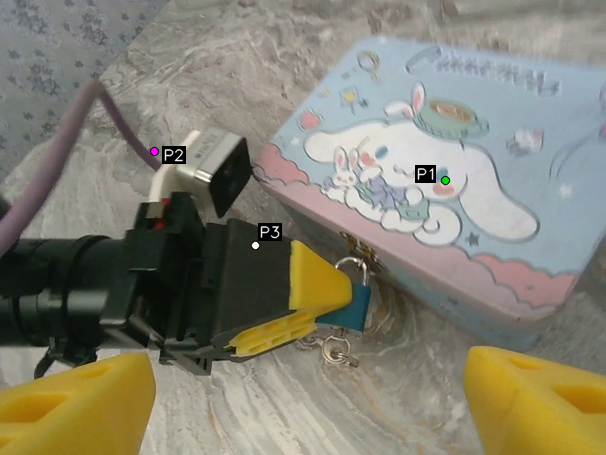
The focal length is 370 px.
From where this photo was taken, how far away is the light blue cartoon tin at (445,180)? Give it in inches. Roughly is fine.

7 inches, roughly.

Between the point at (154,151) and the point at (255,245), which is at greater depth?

The point at (154,151), by depth.

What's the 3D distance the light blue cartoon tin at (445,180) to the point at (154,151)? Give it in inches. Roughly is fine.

roughly 13 inches

